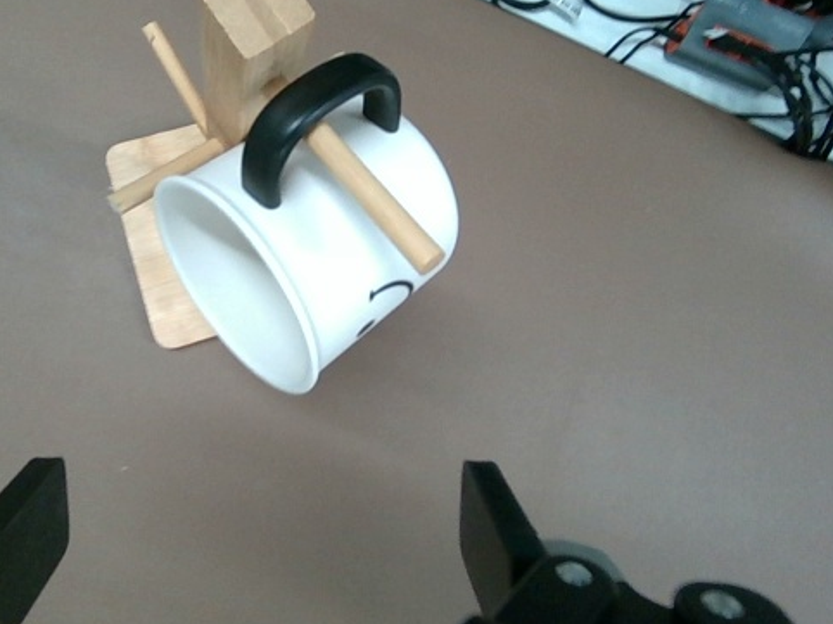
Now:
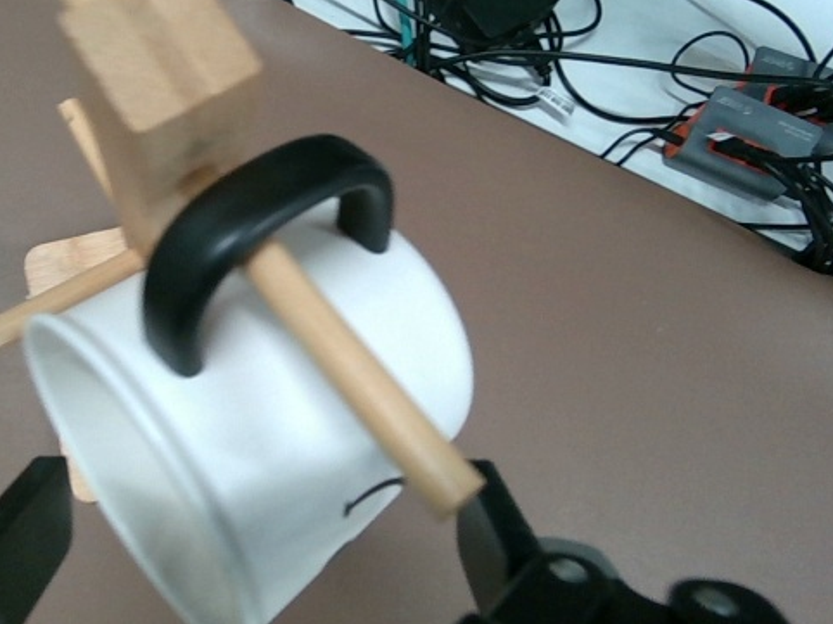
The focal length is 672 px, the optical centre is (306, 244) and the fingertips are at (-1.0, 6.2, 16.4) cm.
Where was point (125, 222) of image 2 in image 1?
[213, 117]
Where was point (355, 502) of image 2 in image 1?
[376, 291]
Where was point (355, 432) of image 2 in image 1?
[377, 244]
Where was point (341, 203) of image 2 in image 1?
[365, 98]
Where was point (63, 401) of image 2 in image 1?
[178, 239]
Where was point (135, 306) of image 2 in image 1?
[238, 166]
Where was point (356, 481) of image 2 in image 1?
[377, 278]
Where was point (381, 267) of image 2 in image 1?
[393, 141]
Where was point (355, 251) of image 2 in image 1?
[375, 131]
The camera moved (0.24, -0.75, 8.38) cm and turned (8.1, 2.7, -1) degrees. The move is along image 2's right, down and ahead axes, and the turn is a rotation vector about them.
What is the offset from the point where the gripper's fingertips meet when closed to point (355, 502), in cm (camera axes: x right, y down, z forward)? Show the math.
Match in image 1: (376, 291)
Lens distortion: small
With the camera's turn undone = (376, 291) rotated by (-8.1, -2.7, 1) degrees = (343, 389)
Shift in y = 389 - 502 = -113 px
Pixels from centre = 389 - 244 = 145 px
Depth = (focal length * move down - pixels from centre * move ahead) / shift = (672 * (-0.75) - 145 * 8.38) / (-113) = (-504 - 1215.1) / (-113) = -1719.1 / (-113) = 15.2 cm
Right of the camera = (x - centre x) * depth / focal length = (355 - 306) * 15.2 / 672 = 1.1 cm
Down from the camera = (y - centre y) * depth / focal length = (502 - 244) * 15.2 / 672 = 5.8 cm
Offset = (right, down, depth) - fingertips = (1.1, 5.8, 15.2) - (-1.0, 6.2, 16.4) = (2.1, -0.4, -1.2) cm
Between the fingers? maybe
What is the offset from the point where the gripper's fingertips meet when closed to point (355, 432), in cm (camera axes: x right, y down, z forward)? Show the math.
Match in image 1: (377, 244)
Lens distortion: small
With the camera's turn undone = (377, 244) rotated by (-8.1, -2.7, 1) degrees = (345, 340)
Shift in y = 340 - 432 = -92 px
Pixels from centre = 340 - 244 = 96 px
Depth = (focal length * move down - pixels from centre * move ahead) / shift = (672 * (-0.75) - 96 * 8.38) / (-92) = (-504 - 804.48) / (-92) = -1308.48 / (-92) = 14.2 cm
Right of the camera = (x - centre x) * depth / focal length = (355 - 306) * 14.2 / 672 = 1.0 cm
Down from the camera = (y - centre y) * depth / focal length = (432 - 244) * 14.2 / 672 = 4.0 cm
Offset = (right, down, depth) - fingertips = (1.0, 4.0, 14.2) - (-1.0, 6.2, 16.4) = (2.0, -2.2, -2.2) cm
Between the fingers? no
